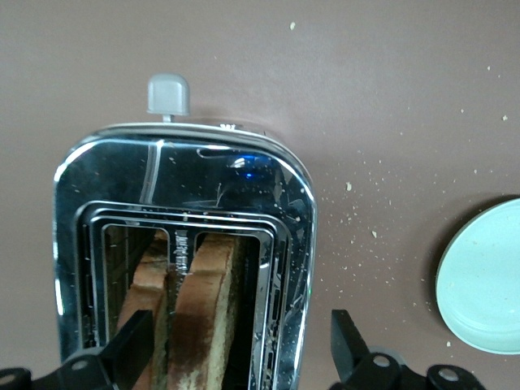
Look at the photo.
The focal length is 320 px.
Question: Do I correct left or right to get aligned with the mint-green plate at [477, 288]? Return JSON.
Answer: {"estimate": "right"}

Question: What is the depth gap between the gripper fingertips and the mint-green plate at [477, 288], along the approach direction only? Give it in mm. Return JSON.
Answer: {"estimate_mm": 212}

